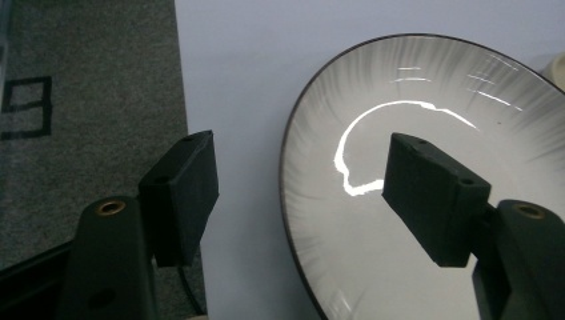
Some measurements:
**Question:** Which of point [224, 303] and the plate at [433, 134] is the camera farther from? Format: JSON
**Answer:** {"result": "plate at [433, 134]"}

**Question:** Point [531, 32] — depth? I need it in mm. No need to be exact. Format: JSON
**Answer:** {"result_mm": 225}

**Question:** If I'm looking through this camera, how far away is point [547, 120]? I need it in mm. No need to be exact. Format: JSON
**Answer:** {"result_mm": 163}

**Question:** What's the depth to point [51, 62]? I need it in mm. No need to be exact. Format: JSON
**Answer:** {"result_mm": 867}

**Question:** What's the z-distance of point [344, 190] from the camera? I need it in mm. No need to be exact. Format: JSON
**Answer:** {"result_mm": 144}

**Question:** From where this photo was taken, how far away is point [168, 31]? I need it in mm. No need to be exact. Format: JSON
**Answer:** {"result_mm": 987}

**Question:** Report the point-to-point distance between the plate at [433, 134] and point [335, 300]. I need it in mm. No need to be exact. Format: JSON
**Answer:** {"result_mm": 108}

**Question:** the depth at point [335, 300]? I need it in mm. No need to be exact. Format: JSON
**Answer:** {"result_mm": 121}

